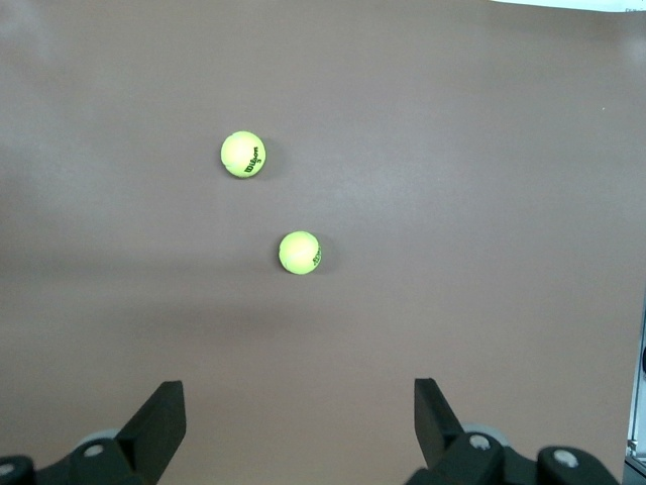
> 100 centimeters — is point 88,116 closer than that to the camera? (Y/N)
Y
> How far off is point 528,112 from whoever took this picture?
66.3 centimeters
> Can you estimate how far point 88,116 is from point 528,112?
72.9 centimeters
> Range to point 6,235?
62.6 centimeters
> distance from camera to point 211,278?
65.2 centimeters
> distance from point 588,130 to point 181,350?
79.6 centimeters
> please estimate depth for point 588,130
67.1 centimeters
